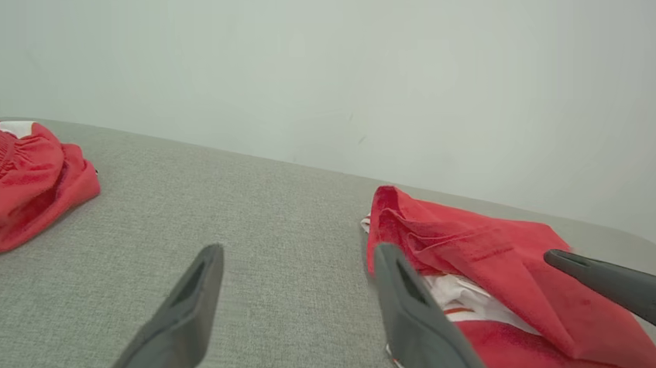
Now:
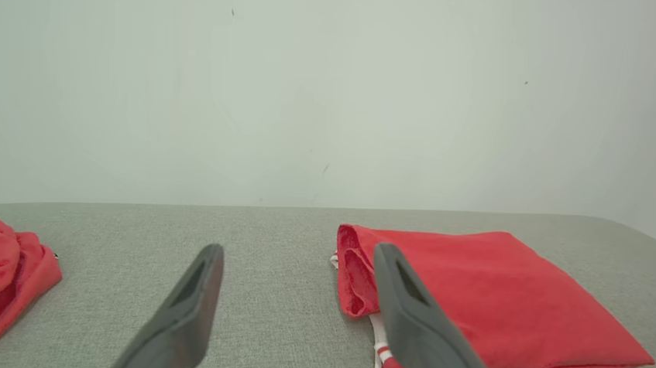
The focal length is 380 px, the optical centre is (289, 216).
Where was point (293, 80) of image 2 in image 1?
[348, 41]
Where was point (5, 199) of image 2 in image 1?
[50, 114]
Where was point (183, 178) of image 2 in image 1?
[221, 126]
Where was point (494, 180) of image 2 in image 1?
[536, 180]
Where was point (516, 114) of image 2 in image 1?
[573, 115]
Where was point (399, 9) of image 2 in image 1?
out of view
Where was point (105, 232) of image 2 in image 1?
[144, 159]
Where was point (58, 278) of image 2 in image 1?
[96, 192]
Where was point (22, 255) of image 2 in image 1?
[65, 164]
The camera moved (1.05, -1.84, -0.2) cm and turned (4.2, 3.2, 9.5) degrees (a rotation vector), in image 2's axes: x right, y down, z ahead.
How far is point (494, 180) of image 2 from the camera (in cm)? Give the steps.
Same point in image 1: (536, 180)
Lens distortion: small
With the camera's turn undone = (536, 180) rotated by (-4.2, -3.2, -9.5) degrees = (499, 172)
Parallax in y = 172 - 180 = -8 px, too small to triangulate
Depth by eye: about 77.6 cm
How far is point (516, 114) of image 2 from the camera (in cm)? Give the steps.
Same point in image 1: (573, 115)
Lens distortion: too large to triangulate
Depth by eye: about 72.4 cm
